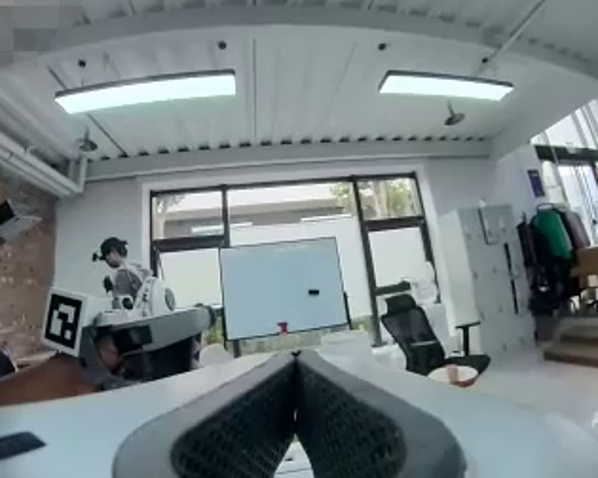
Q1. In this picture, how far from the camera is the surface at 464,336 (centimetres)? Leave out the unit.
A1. 225.9

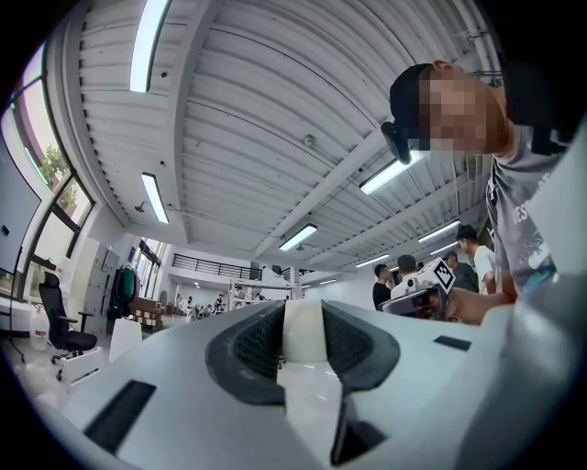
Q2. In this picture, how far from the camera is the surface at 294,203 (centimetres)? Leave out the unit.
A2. 234.1

